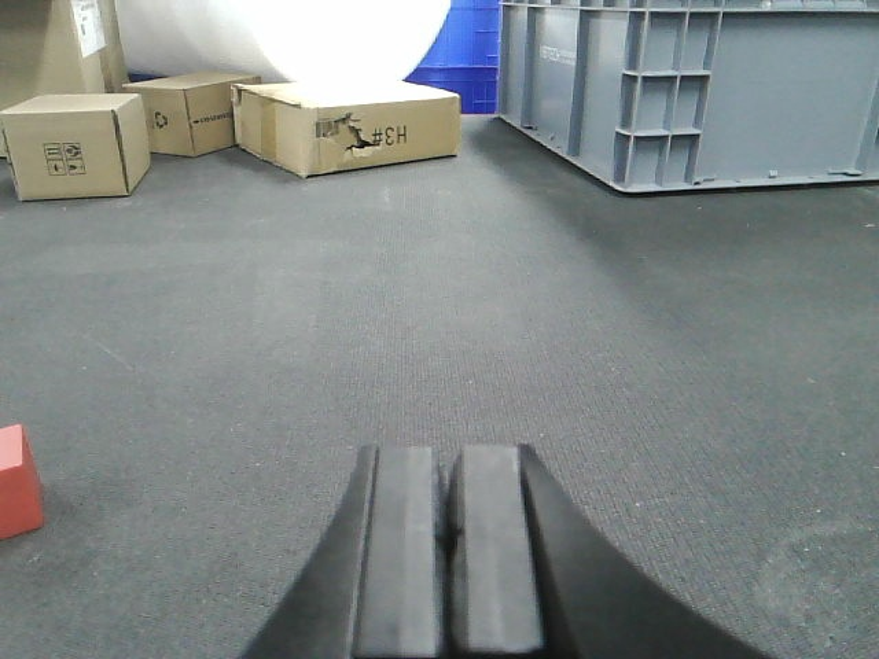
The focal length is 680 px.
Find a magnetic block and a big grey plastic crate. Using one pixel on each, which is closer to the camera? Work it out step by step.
Magnetic block: pixel (15, 479), depth ≈ 29.3 cm
Big grey plastic crate: pixel (694, 89), depth ≈ 73.6 cm
Compare the depths: 29.3 < 73.6
Closer: magnetic block
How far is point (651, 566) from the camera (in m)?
0.285
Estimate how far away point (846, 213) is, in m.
0.724
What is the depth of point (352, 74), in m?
1.139
